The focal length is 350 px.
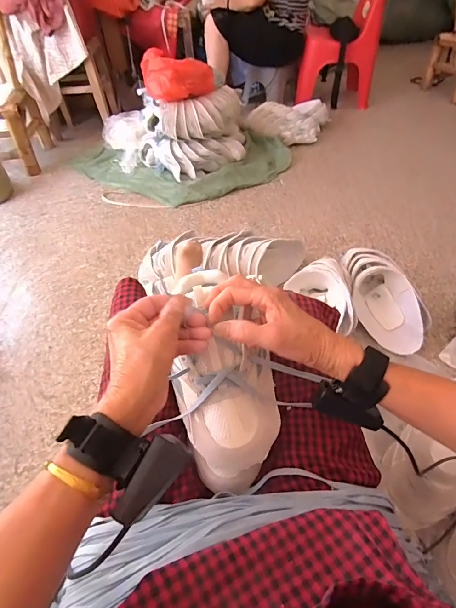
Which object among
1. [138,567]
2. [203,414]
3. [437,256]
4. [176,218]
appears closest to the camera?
[138,567]

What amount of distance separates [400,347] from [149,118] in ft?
4.05

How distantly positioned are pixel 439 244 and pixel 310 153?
2.381 ft

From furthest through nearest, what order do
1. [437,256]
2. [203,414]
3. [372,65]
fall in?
[372,65]
[437,256]
[203,414]

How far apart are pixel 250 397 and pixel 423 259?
97.8cm

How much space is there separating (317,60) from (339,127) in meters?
0.35

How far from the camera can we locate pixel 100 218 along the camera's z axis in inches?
52.66

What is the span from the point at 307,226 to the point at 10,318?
1018 mm

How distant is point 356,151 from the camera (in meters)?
1.58

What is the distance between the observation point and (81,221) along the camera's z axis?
1335mm

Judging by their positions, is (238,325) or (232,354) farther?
(232,354)

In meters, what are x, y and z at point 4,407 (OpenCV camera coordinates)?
(-0.548, 0.254, 0.852)

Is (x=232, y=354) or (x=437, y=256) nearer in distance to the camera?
(x=232, y=354)

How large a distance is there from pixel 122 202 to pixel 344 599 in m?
1.42

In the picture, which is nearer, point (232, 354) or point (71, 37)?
point (232, 354)

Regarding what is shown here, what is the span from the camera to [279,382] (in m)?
0.45

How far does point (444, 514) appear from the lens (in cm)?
65.2

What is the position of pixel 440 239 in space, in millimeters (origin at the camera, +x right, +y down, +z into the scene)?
(727, -221, 1189)

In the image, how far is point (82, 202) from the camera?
4.681 ft

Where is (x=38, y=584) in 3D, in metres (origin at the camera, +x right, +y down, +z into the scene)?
(-0.128, 0.190, 0.235)

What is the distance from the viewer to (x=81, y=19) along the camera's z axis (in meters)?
1.45

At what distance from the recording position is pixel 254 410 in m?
0.40

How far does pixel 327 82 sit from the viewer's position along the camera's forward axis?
1.98 meters
